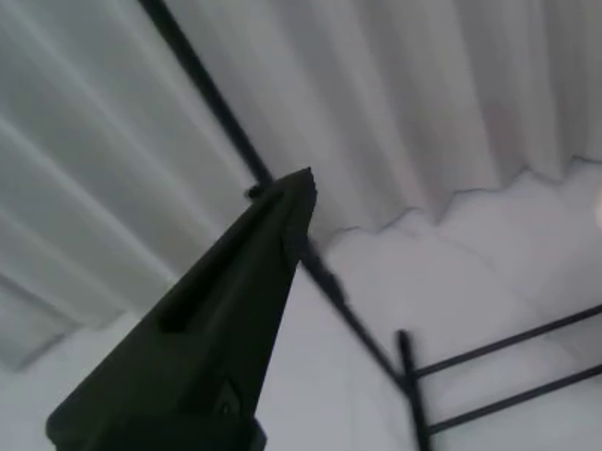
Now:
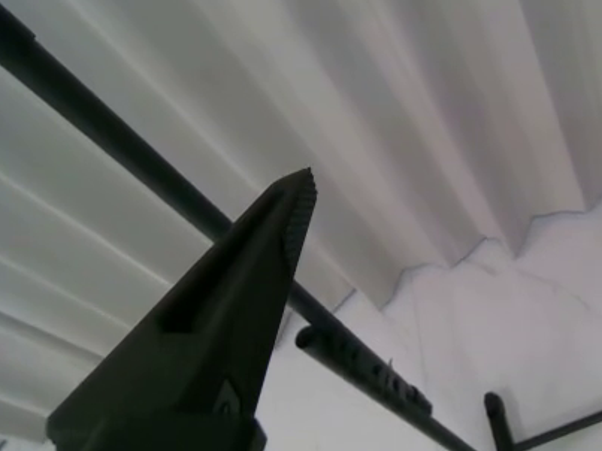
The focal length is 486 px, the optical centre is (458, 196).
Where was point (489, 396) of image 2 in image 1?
[401, 332]
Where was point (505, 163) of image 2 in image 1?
[433, 138]
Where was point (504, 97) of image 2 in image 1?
[435, 78]
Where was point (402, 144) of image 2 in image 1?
[345, 108]
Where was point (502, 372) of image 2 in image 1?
[414, 314]
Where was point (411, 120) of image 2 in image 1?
[355, 87]
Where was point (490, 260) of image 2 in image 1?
[414, 227]
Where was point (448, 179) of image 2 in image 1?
[383, 147]
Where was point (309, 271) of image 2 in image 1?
hidden
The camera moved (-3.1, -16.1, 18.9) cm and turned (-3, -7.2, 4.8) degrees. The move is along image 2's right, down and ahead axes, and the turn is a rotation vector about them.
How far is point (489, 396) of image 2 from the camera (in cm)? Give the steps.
Same point in image 1: (401, 332)
Lens distortion: small
With the camera's turn undone = (401, 332) rotated by (3, 7.2, -4.8) degrees = (473, 306)
Shift in y = 306 − 396 = -90 px
Pixels from centre = 306 − 196 = 110 px
Depth = (focal length × move down − pixels from centre × move ahead) ÷ shift = (486 × (-16.1) − 110 × 18.9) ÷ (-90) = (-7824.6 − 2079) ÷ (-90) = -9903.6 ÷ (-90) = 110.0 cm
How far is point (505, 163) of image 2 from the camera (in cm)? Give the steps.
Same point in image 1: (433, 138)
Lens distortion: small
With the camera's turn undone = (433, 138) rotated by (3, 7.2, -4.8) degrees = (488, 112)
Shift in y = 112 − 163 = -51 px
Pixels from centre = 112 − 196 = -84 px
Depth = (focal length × move down − pixels from centre × move ahead) ÷ shift = (486 × (-16.1) − (-84) × 18.9) ÷ (-51) = (-7824.6 − (-1587.6)) ÷ (-51) = -6237 ÷ (-51) = 122.3 cm
